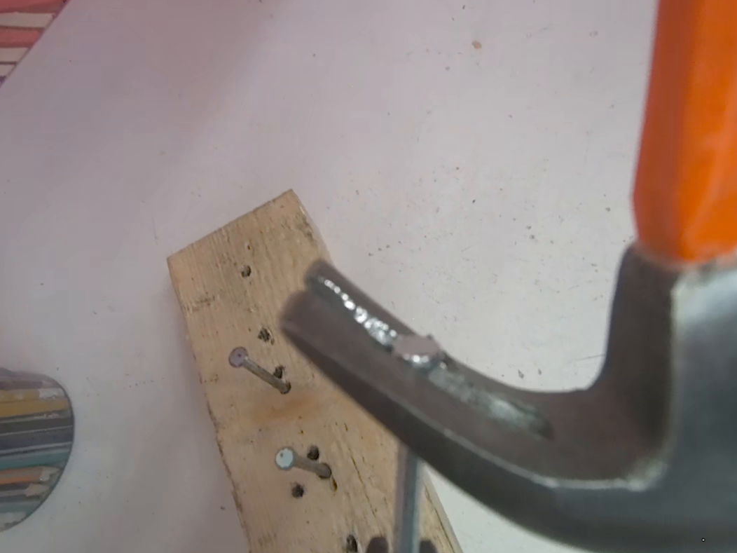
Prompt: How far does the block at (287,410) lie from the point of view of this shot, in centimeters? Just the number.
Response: 21.8

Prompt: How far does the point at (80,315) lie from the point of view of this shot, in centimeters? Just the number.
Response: 31.5

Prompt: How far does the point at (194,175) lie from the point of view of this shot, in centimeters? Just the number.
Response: 34.1

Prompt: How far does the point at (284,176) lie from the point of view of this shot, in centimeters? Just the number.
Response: 32.2

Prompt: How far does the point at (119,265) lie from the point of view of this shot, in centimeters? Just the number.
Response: 32.5

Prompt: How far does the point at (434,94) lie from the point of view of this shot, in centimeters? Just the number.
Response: 32.1

